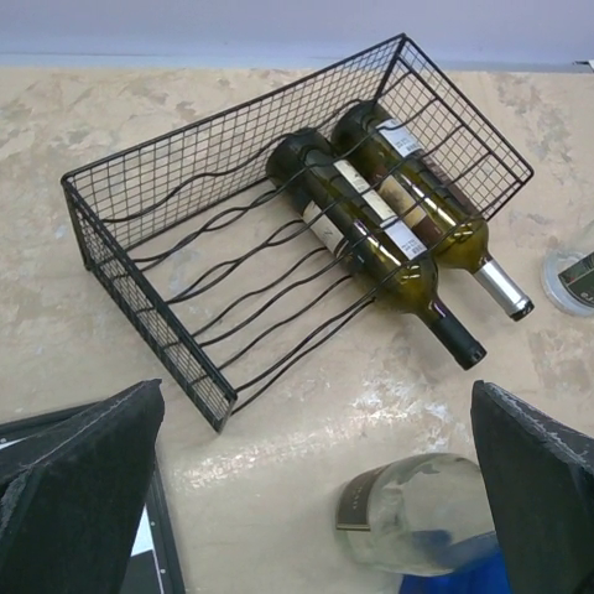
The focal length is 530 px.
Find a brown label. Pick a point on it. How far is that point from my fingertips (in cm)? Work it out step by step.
Where the fingertips would meet: pixel (316, 389), depth ≈ 14.8 cm
Brown label: pixel (353, 507), depth ≈ 41.5 cm
Ahead = object depth - fingertip depth = 41.5 - 14.8 = 26.7 cm
Right of the fingertips ≈ 1.4 cm
Down from the fingertips ≈ 13.7 cm
Total distance = √(ahead² + right² + down²) = √(26.7² + 1.4² + 13.7²) = 30.0 cm
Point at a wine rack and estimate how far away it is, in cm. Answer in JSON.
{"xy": [233, 306], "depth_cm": 51.2}
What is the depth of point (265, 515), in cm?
45.8
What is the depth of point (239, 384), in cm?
49.7
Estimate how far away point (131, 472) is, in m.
0.123
